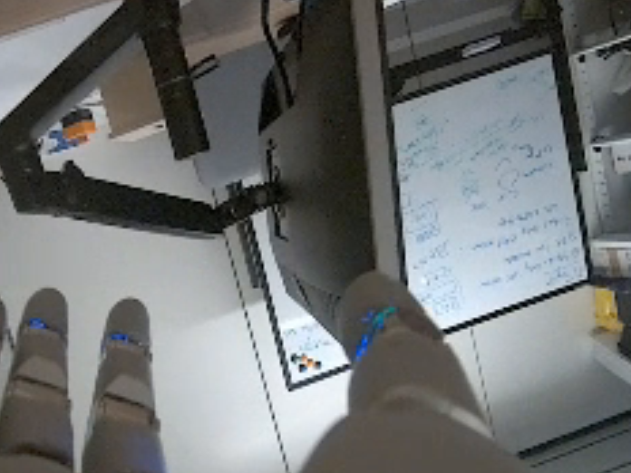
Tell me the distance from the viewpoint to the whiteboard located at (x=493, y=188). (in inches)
89.9 inches
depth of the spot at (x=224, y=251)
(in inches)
88.0 inches
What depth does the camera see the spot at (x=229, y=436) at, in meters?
2.272 meters
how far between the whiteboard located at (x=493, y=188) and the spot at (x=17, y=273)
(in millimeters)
1667 millimeters
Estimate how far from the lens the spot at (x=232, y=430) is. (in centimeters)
227.5 centimeters
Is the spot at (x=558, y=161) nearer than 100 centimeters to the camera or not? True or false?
false
